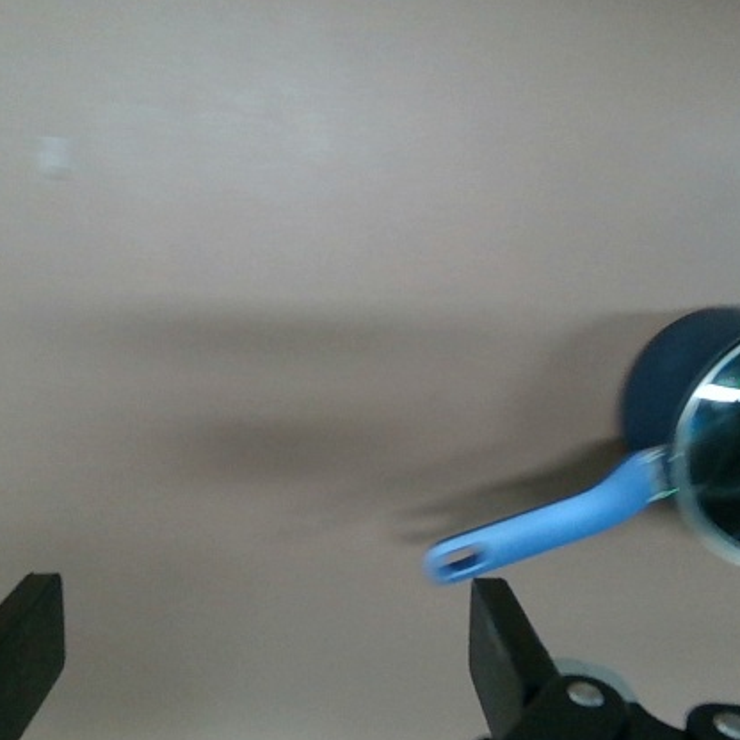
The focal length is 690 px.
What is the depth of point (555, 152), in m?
0.486
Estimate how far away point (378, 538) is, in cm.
52.8
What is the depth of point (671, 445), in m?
0.437
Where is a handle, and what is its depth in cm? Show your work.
Pixel: (504, 543)
Edge pixels: (431, 577), (661, 473)
Size in pixels = sqrt((661 - 431)^2 + (577 - 473)^2) = 252 px
True size: about 16.4 cm
Distance from the camera = focal length * true size / size in pixels = 690 * 16.4 / 252 = 44.9 cm
